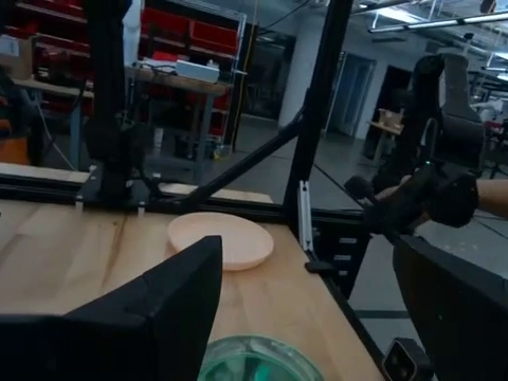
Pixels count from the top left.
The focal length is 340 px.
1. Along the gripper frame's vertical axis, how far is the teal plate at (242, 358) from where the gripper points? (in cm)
down 25.9 cm
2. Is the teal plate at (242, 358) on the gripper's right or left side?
left
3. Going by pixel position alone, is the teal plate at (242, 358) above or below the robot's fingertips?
below
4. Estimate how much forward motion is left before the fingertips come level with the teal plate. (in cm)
approx. 21.1 cm
